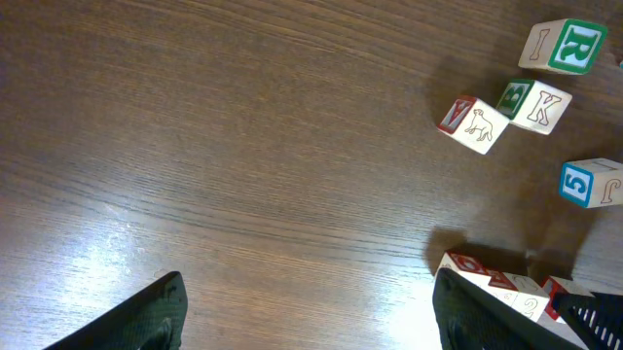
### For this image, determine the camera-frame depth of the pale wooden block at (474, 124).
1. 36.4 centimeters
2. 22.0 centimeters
2.

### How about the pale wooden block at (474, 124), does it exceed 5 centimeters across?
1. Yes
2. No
2.

